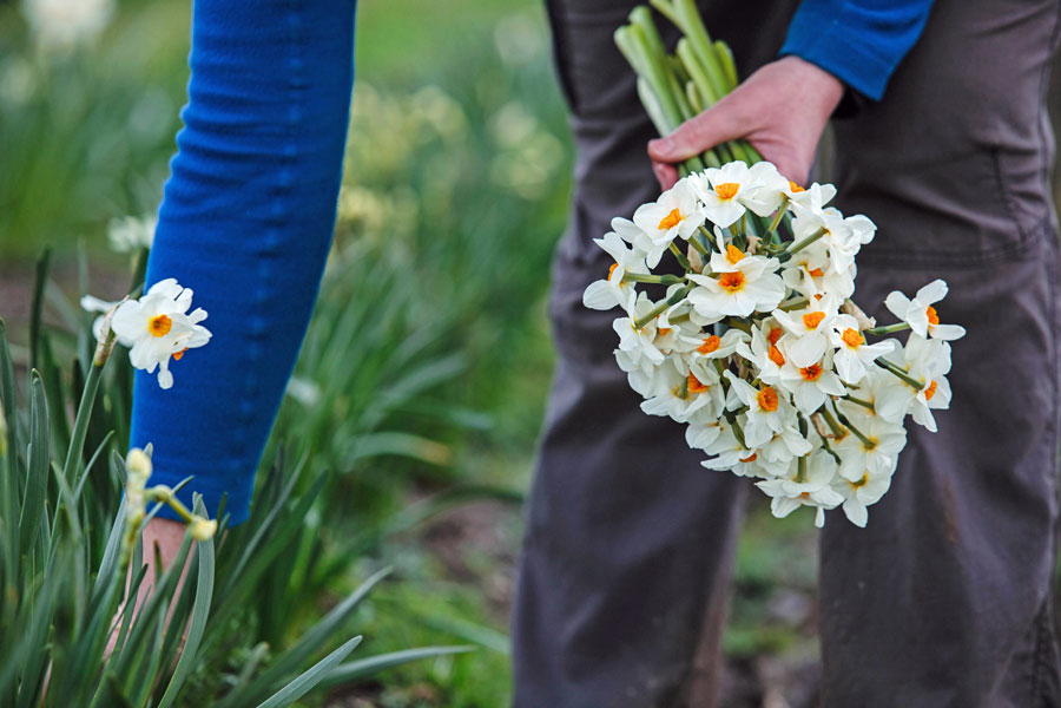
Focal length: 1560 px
Camera-to-white narcissus flower seen at (159, 328) range? roughly 79.9 centimetres
Give me the direct distance from the white narcissus flower seen at (159, 328) to the bouquet of white narcissi seen at (771, 339). roughly 31.4 centimetres
How far does the camera sit from the bouquet of white narcissi seen at (771, 339)? roughly 80.4 centimetres
Tell me how far into the scene the green stalk seen at (86, 406) sits, measured from the camera. roughly 83.8 centimetres
Is it the case that the point at (615, 451) is closer to the camera than the point at (825, 269)? no
what is distance of the point at (815, 307) to the camera roughly 79.3 centimetres
